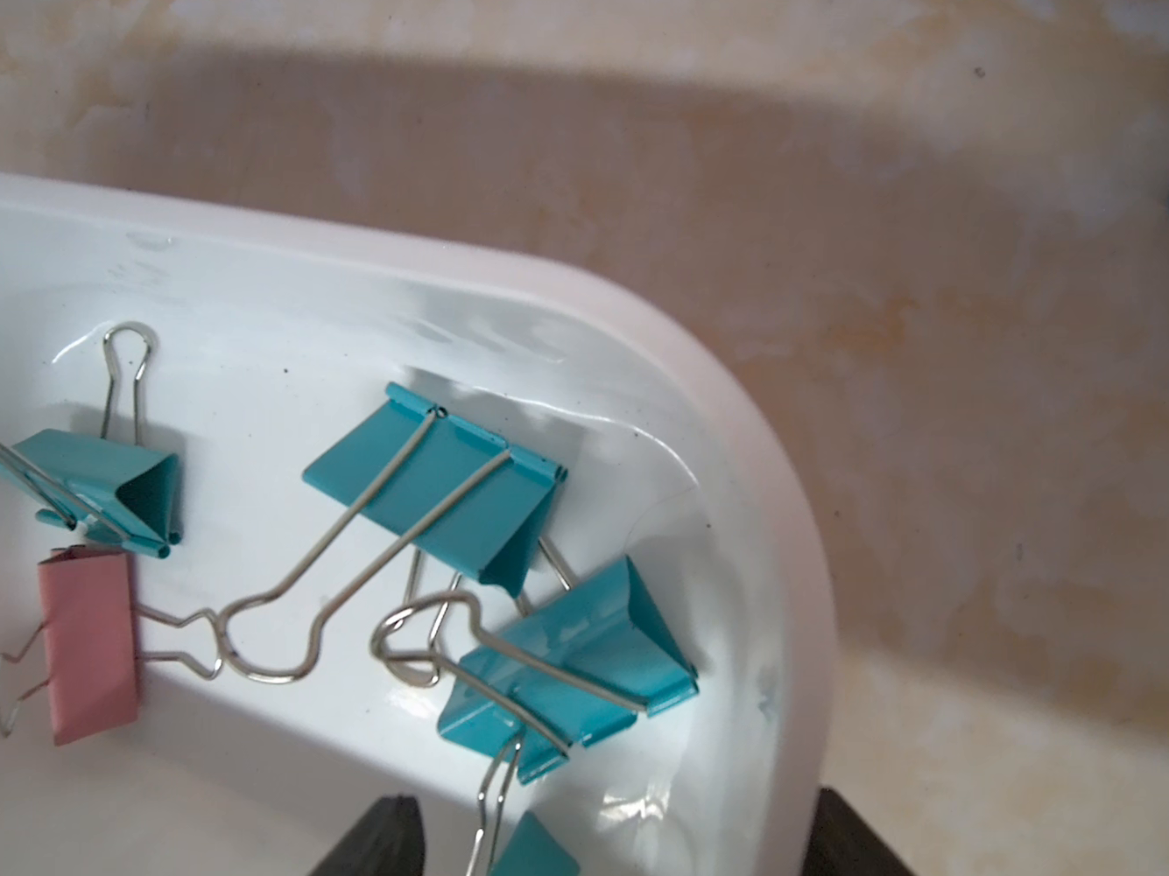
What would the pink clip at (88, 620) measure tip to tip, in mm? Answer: That's around 55 millimeters.
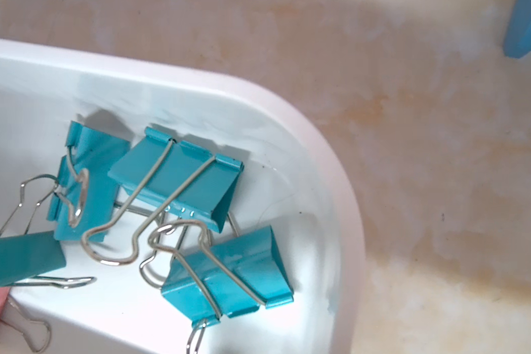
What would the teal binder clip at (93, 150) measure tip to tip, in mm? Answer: That's around 55 millimeters.
